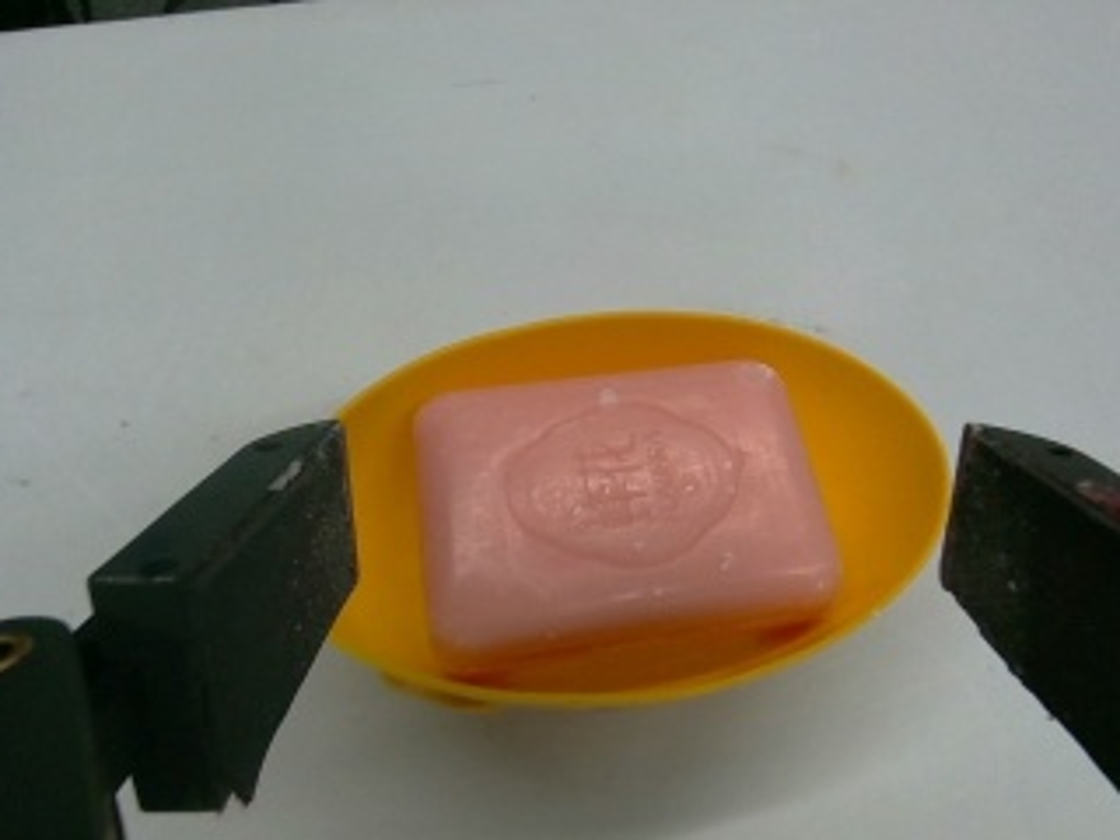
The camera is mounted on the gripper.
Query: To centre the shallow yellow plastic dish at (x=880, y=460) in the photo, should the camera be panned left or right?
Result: right
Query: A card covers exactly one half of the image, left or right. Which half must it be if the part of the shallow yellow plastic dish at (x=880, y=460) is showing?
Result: left
